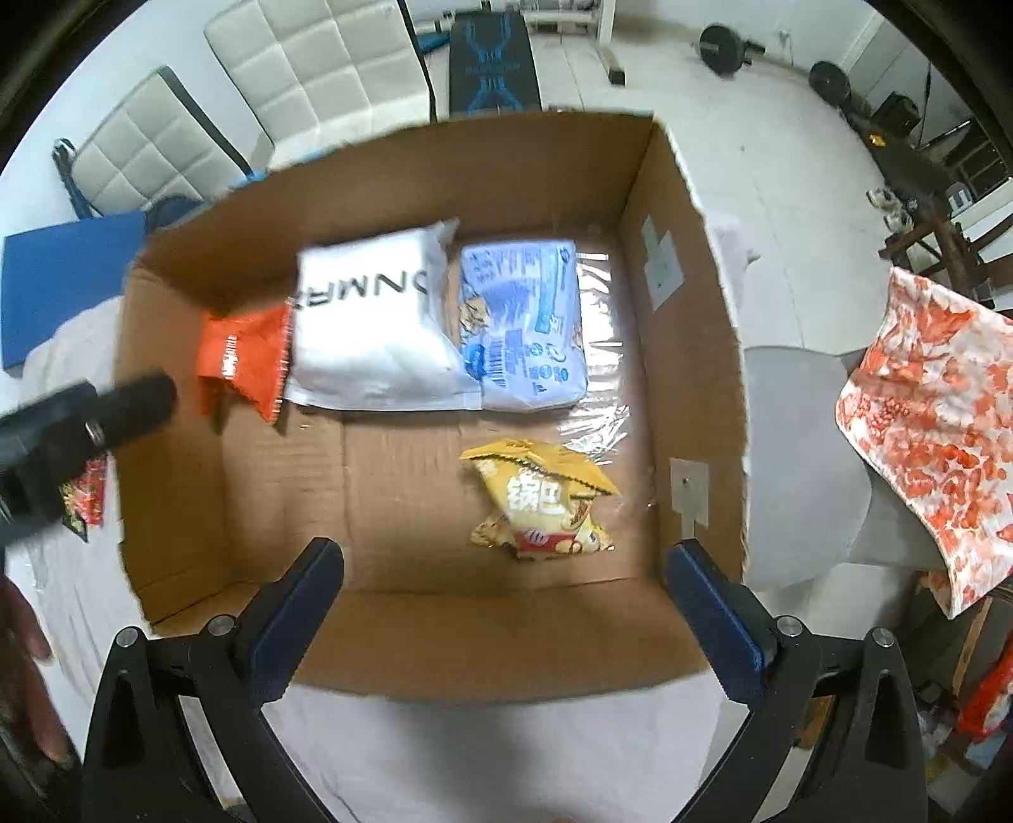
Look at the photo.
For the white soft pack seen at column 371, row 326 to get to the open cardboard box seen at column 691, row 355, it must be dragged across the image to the right.
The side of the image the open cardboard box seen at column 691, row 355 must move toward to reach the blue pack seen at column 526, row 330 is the left.
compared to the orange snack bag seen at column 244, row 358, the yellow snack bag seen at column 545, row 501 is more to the right in this shot.
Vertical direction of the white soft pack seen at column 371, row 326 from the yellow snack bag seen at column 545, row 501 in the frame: up
